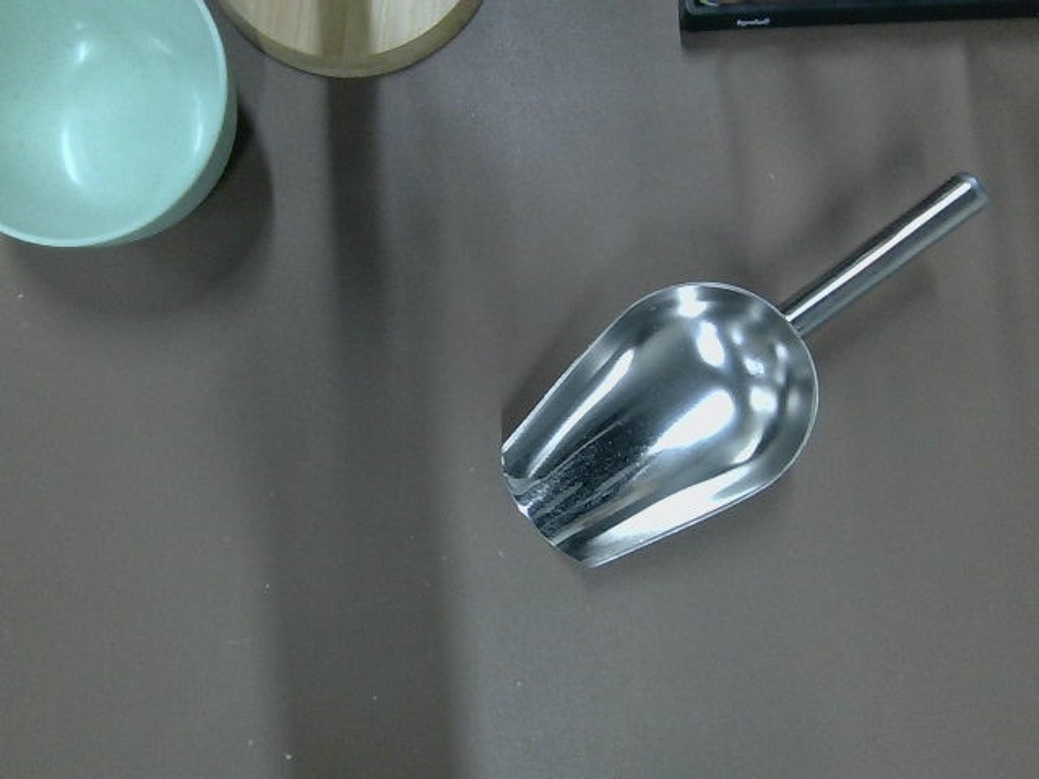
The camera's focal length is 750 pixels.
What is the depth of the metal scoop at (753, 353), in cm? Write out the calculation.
Actual size ≈ 7.9 cm
Opposite edges: (719, 284), (801, 450)
Size in the image = sqrt((801 - 719)^2 + (450 - 284)^2) = 185 px
Distance from the camera = focal length * actual size / size in the image = 750 * 7.9 / 185 = 32.0 cm
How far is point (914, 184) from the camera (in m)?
0.361
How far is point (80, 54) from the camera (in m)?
0.359
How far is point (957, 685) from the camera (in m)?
0.355
